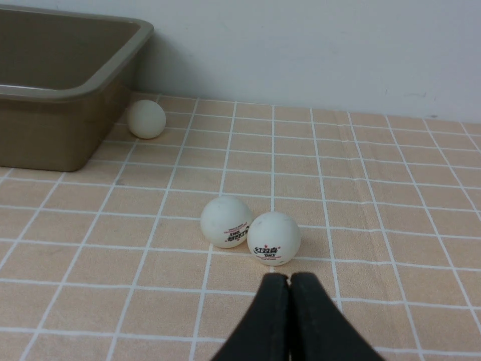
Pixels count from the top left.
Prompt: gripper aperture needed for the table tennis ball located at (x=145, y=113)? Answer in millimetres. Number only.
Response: 38

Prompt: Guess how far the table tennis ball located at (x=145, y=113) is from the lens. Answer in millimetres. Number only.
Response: 463

